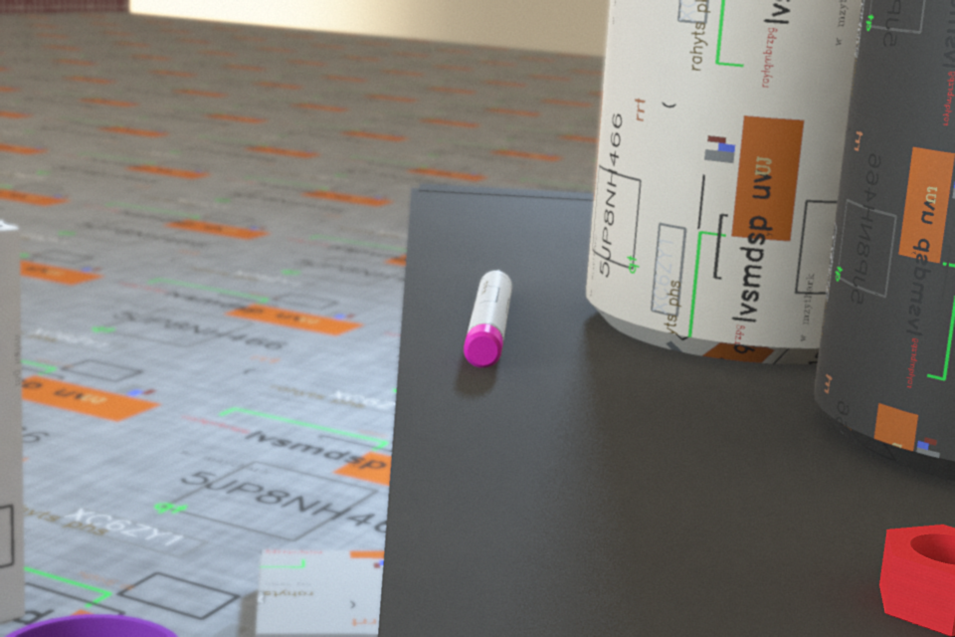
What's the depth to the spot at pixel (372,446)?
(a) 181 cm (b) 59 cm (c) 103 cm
c
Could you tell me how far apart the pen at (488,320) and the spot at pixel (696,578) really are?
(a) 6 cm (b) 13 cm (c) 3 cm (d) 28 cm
b
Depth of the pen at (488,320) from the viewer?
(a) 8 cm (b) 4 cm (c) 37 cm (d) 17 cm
c
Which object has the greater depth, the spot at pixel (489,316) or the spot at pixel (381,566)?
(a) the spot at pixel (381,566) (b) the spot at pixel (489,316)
a
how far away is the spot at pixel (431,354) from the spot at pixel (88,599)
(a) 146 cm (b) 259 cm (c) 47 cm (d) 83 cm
c
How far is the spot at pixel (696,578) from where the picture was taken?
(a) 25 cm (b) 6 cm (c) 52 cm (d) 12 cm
a
